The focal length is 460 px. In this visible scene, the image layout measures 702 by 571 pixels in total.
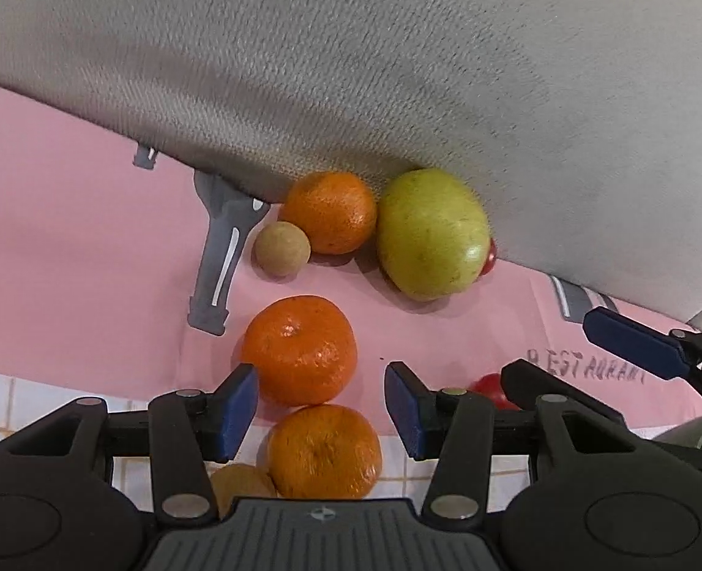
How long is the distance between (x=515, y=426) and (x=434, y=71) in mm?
172

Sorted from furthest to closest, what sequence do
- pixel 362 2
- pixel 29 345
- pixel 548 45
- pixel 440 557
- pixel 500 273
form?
pixel 500 273 > pixel 548 45 > pixel 362 2 > pixel 29 345 > pixel 440 557

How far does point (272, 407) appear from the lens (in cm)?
18.9

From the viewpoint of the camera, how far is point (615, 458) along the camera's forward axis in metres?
0.067

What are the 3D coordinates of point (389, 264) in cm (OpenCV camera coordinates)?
(2.0, -1.1, 23.7)

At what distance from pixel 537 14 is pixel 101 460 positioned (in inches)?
9.65

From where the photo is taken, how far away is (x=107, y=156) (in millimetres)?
191

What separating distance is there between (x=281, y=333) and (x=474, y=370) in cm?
12.5

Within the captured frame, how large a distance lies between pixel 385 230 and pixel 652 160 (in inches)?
7.88

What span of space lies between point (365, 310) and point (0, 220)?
18.3 cm

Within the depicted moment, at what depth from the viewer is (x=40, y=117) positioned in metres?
0.177

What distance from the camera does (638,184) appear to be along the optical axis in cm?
26.9

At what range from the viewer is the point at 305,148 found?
8.96 inches

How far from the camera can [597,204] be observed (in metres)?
0.280

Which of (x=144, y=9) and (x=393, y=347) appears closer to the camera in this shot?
(x=144, y=9)

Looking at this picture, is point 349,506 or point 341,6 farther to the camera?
point 341,6

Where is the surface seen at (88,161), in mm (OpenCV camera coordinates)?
(-124, -58, 184)

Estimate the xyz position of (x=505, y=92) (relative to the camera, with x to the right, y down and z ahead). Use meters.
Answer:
(0.082, -0.100, 0.213)

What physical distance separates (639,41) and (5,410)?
35.4cm

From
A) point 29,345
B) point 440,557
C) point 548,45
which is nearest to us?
point 440,557

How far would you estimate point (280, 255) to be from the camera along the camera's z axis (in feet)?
0.704

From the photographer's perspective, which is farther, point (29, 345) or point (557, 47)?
point (557, 47)

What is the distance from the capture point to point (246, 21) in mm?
174
